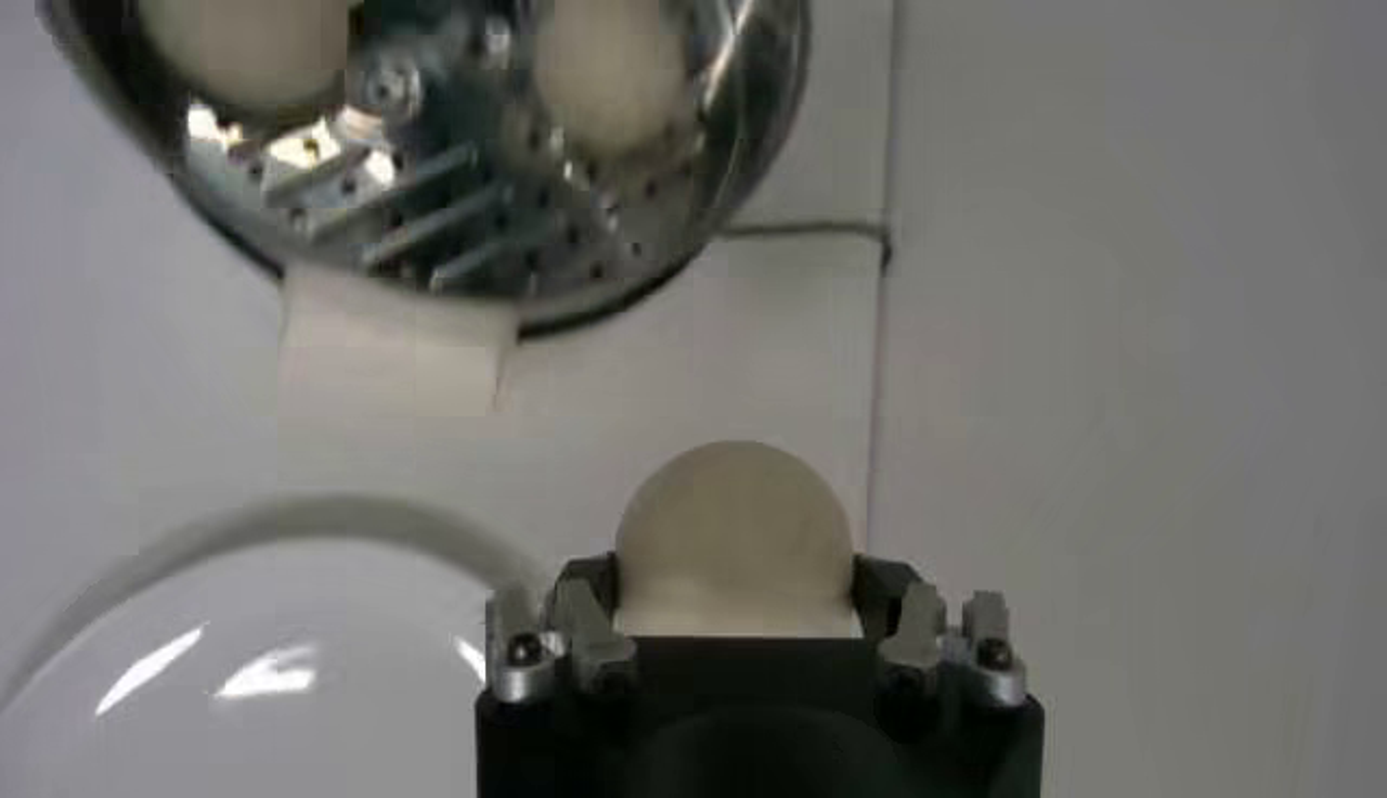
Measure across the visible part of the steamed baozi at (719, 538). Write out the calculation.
Physical size ≈ 7.4 cm
Edge pixels: (616, 538), (850, 538)
Apparent size = 850 - 616 = 234 px
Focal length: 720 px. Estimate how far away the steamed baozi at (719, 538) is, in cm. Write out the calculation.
Distance = focal length * physical size / apparent size = 720 * 7.4 / 234 = 22.8 cm
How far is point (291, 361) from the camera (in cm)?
26.8
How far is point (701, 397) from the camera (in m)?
0.52
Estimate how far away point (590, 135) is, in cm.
35.5
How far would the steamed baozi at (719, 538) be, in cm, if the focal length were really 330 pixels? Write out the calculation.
Distance = focal length * physical size / apparent size = 330 * 7.4 / 234 = 10.4 cm
